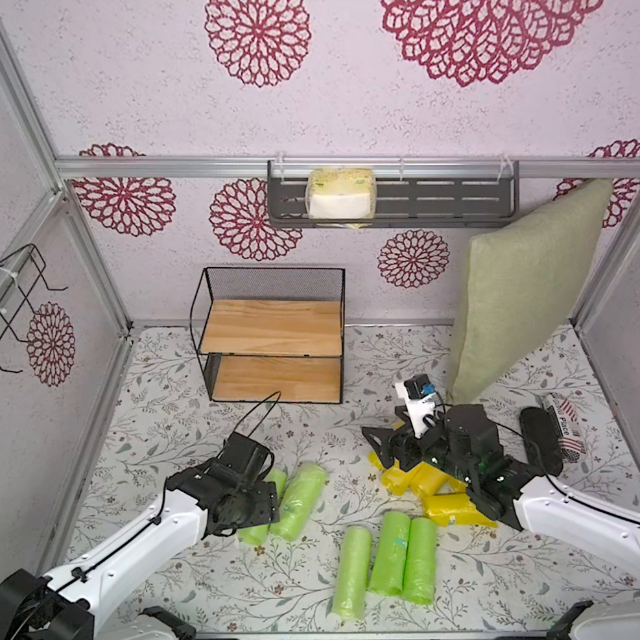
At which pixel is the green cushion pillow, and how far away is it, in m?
(525, 273), 0.859 m
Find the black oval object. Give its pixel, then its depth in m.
(545, 421), 1.024 m
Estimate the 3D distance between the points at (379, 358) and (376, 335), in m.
0.078
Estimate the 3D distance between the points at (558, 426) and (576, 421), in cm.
5.7
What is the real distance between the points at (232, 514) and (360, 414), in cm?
48.0
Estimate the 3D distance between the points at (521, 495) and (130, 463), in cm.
75.2
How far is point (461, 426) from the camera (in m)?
0.643
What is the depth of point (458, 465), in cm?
69.3
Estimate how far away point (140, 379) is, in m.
1.128
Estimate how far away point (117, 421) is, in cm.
105.5
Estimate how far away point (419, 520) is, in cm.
87.3
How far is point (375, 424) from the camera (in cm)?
104.6
